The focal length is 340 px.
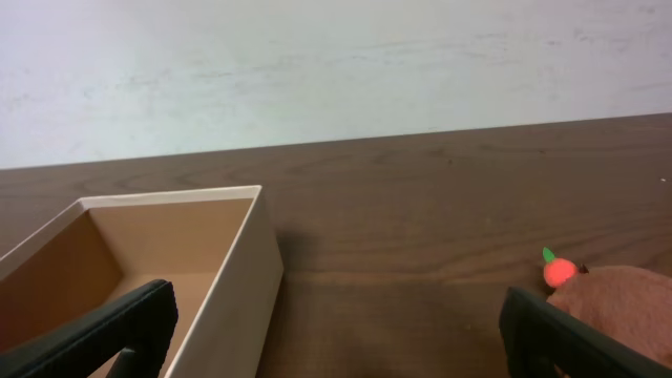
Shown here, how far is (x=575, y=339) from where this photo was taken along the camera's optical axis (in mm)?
66

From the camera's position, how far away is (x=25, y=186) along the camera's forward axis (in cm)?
61.0

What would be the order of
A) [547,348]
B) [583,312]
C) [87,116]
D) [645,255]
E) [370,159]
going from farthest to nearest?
[87,116]
[370,159]
[645,255]
[583,312]
[547,348]

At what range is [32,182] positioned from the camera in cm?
62.1

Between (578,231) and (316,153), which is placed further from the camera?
(316,153)

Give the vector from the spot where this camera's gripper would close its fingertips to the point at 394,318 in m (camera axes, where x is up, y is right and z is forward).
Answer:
(-0.074, 0.051, 0.187)

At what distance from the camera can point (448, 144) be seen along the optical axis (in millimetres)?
546

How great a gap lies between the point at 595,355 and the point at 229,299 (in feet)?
0.619

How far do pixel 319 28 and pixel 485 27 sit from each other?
0.251 m

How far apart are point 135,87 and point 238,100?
0.188m

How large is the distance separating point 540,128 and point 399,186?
285mm

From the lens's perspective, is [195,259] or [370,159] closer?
[195,259]

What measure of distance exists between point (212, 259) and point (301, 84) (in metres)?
0.349

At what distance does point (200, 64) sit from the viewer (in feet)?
1.888

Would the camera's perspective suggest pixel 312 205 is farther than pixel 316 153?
No

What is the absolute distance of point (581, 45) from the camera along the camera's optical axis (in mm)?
511

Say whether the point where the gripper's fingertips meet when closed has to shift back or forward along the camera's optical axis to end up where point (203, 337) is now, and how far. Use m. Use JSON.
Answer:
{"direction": "forward", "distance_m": 0.080}

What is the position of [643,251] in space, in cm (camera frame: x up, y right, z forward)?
(-5.9, 28.5, 31.0)

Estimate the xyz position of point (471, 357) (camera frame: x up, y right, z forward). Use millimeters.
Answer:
(-123, 101, 245)

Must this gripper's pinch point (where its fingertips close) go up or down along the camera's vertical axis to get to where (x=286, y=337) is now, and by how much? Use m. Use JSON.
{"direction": "down", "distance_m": 0.088}

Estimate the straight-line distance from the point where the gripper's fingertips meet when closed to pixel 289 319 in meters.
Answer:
0.216

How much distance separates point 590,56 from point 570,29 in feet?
0.180

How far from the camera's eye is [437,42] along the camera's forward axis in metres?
0.526

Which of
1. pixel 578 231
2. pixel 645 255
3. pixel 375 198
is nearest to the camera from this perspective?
pixel 645 255

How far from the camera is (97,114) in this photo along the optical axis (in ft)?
2.100

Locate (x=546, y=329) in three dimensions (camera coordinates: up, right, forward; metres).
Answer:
(-0.031, 0.047, 0.075)

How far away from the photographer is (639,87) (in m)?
0.533
